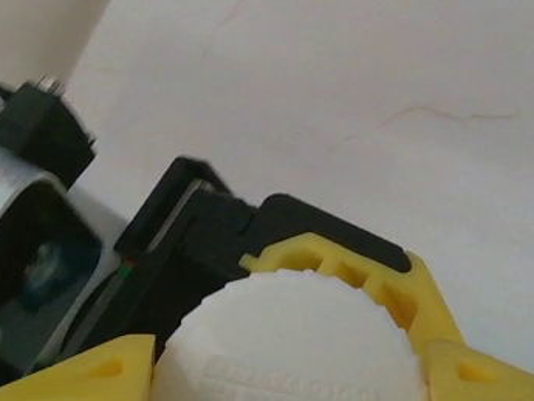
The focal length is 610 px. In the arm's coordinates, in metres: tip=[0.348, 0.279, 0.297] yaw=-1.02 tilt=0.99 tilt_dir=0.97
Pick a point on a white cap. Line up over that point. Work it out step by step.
White cap: at (291, 392)
Going straight down, the gripper lands at: (292, 373)
Gap right in the image ≈ 0.007 m
Gap up in the image ≈ -0.003 m
Image right, in the arm's axes = (cos(yaw), sin(yaw)) = (cos(-1.02), sin(-1.02)) = (0.523, -0.852)
Image up, in the arm's axes = (-sin(yaw), cos(yaw)) = (0.852, 0.523)
Move = gap right · image right + gap up · image up = 0.007 · (0.523, -0.852) + (-0.003) · (0.852, 0.523) = (0.001, -0.008) m
Goal = tip + move = (0.348, 0.279) + (0.001, -0.008) = (0.349, 0.271) m
Distance to move = √(0.001² + (-0.008)²) = 0.008 m
Lined up before moving (within 0.02 m)? 0.008 < 0.02, so yes
